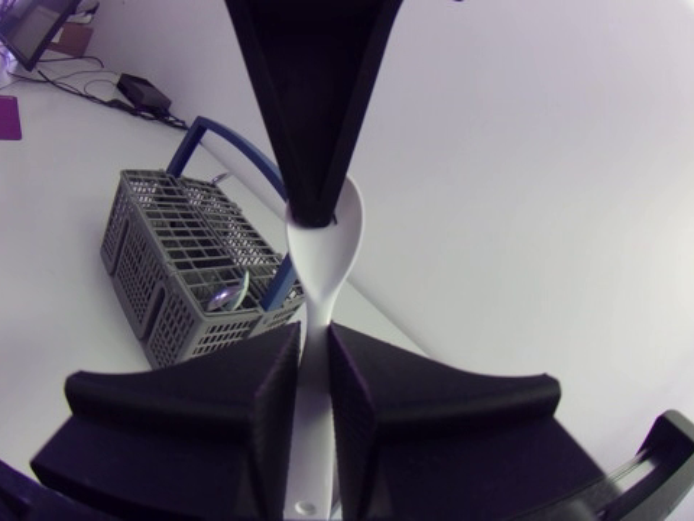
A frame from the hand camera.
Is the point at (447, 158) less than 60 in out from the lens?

Yes

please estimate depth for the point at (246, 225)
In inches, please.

About 14.7 in from the camera.

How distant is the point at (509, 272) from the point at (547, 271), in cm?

Somewhere around 8.2 cm.

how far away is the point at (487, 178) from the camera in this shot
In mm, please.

The point at (487, 178) sits about 600 mm away.

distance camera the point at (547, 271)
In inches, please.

Somewhere near 22.7 in.

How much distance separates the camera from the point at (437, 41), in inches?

That's 22.9 in.

